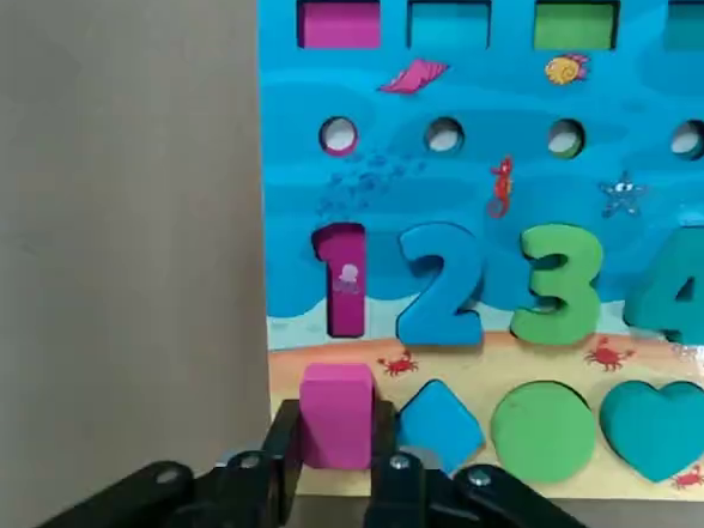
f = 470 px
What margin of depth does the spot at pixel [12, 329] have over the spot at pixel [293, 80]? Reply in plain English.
The depth of the spot at pixel [12, 329] minus the depth of the spot at pixel [293, 80] comes out to 2.5 centimeters.

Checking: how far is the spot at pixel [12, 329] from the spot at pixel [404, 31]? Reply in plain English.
The 3D distance between the spot at pixel [12, 329] and the spot at pixel [404, 31] comes to 16.6 centimeters.

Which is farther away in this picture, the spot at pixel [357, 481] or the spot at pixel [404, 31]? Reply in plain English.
Measured from the camera, the farther of the spot at pixel [357, 481] and the spot at pixel [404, 31] is the spot at pixel [357, 481].

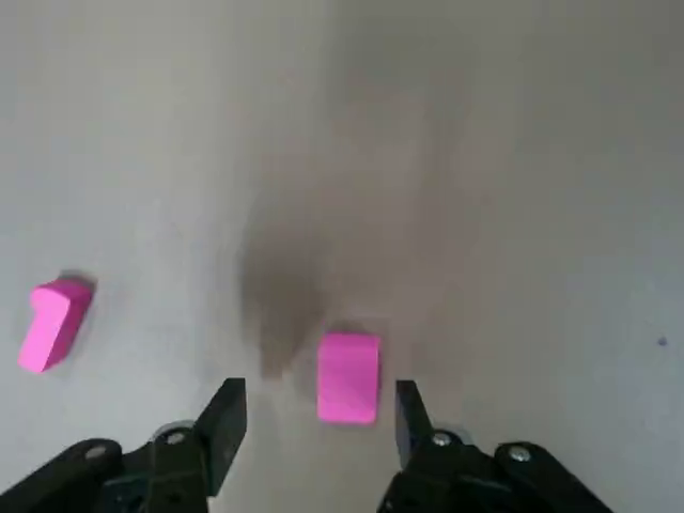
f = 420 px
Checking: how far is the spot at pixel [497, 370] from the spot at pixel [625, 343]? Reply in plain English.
The 3D distance between the spot at pixel [497, 370] and the spot at pixel [625, 343] comes to 5.0 centimeters.

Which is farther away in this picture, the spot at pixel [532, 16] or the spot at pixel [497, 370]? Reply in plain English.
Measured from the camera, the farther of the spot at pixel [532, 16] and the spot at pixel [497, 370] is the spot at pixel [497, 370].

